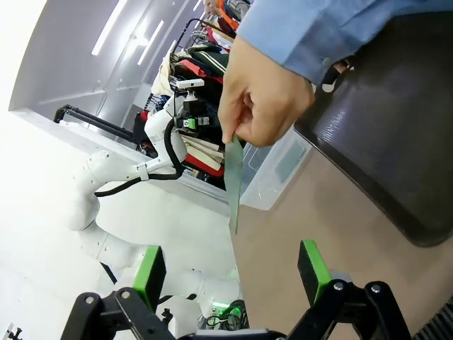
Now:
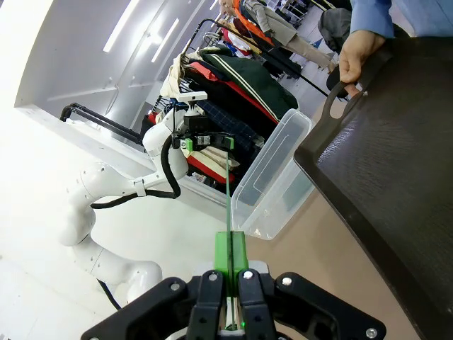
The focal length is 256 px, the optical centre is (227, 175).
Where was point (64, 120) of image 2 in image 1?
[57, 121]
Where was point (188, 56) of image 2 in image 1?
[177, 54]
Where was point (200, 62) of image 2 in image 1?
[189, 59]
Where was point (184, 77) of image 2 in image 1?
[174, 75]
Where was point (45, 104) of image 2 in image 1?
[38, 107]
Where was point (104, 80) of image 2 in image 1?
[93, 83]
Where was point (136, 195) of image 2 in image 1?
[139, 179]
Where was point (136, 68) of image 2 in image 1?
[124, 71]
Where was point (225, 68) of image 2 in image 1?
[213, 64]
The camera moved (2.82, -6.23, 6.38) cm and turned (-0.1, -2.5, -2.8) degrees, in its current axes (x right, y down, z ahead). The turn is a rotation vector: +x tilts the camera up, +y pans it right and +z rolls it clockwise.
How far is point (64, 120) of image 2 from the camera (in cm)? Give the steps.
Match in image 1: (57, 121)
Lens distortion: too large to triangulate
Depth by eye ≈ 185.4 cm
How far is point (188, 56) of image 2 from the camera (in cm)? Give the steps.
Match in image 1: (177, 54)
Lens distortion: too large to triangulate
Depth by eye ≈ 173.7 cm
